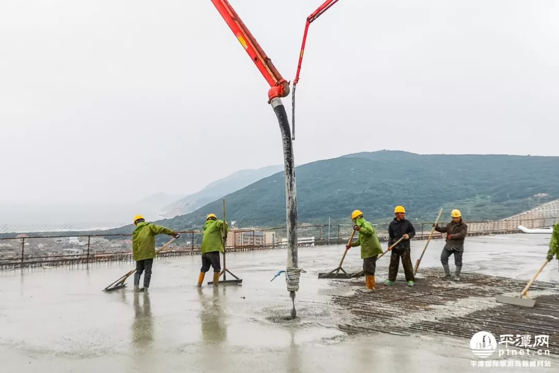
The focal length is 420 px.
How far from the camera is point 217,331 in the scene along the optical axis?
5.83 m

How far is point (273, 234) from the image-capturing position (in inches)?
854

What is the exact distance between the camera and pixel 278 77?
821 cm

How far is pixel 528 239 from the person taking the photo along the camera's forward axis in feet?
82.0

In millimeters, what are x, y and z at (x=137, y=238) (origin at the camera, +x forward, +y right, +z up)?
(9133, -3098, -1123)

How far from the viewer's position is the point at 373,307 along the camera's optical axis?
718 centimetres

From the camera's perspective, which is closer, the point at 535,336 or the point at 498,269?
the point at 535,336

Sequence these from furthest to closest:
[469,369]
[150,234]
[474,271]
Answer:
1. [474,271]
2. [150,234]
3. [469,369]

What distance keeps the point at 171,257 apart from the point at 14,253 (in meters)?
5.24

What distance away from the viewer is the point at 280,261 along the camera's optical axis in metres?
15.1

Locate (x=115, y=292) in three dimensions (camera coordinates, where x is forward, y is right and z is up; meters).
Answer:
(8.95, -3.51, -2.27)

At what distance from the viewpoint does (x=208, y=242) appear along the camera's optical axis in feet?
30.8

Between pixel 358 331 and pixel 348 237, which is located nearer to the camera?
pixel 358 331

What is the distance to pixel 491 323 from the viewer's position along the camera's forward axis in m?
6.09

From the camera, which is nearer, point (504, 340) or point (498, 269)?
point (504, 340)

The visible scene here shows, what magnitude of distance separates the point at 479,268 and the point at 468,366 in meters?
8.98

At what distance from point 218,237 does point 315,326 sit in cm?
400

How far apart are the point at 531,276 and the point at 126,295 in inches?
389

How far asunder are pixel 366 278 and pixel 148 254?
467 centimetres

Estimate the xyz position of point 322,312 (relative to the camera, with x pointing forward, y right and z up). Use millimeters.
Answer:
(6914, 714, -2081)

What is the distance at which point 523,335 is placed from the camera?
550 centimetres

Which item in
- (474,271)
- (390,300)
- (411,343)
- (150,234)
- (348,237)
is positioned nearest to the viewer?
(411,343)

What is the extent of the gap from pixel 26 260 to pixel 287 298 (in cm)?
1134
